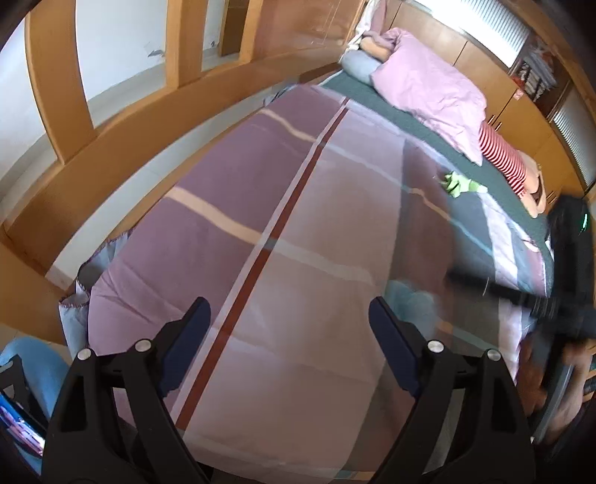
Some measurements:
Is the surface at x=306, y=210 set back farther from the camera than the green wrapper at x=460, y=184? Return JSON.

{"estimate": false}

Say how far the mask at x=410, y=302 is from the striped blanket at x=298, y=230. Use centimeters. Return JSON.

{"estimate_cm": 15.6}

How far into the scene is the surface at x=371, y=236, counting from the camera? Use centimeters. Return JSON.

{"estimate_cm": 26.8}

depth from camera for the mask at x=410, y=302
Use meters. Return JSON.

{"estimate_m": 0.235}

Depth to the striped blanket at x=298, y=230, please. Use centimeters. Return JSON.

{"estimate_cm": 24.6}

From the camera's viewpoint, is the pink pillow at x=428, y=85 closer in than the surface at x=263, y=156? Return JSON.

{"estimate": false}

